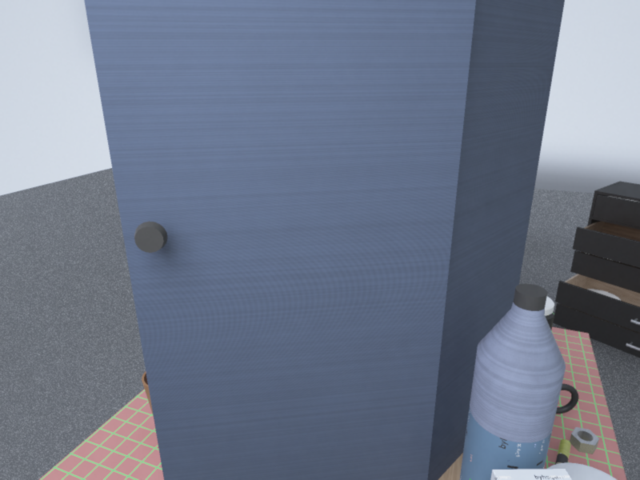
Looking through the camera, the nut at (584, 440) is about 67 cm away.
Pixel (185, 262) has a depth from the camera of 44 cm.
From the viewpoint of this photo, the battery at (563, 452) is 65 cm away.
The bottle at (514, 390) lies at roughly 46 cm from the camera.
